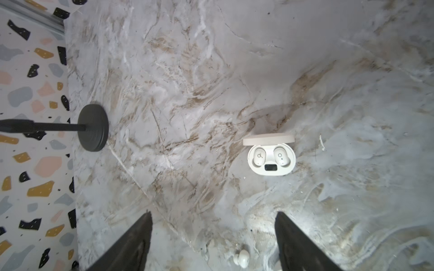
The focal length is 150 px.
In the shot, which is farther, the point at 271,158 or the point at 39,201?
the point at 39,201

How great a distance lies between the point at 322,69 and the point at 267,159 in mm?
127

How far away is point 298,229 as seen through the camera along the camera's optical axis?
7.7 centimetres

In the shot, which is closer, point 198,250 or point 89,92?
point 198,250

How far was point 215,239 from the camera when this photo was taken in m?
0.254

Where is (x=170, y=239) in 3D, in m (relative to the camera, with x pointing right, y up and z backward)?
(-0.083, -0.192, -0.295)

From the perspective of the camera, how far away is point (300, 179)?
201mm

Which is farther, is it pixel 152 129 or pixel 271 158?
pixel 152 129

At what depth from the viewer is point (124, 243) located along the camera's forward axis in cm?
6.9

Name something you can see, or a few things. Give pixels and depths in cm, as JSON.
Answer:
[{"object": "open charging case", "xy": [281, 171], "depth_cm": 19.5}, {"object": "marble tabletop", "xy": [187, 94], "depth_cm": 27.6}]

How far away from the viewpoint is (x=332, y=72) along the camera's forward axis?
0.610 feet

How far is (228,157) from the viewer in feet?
0.798

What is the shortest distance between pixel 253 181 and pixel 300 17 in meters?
0.219

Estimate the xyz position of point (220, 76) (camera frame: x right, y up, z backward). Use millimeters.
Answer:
(11, 88, -249)

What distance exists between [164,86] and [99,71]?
0.742ft

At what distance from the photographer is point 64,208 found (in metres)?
0.477

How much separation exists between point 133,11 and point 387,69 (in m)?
0.446

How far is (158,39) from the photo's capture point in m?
0.305
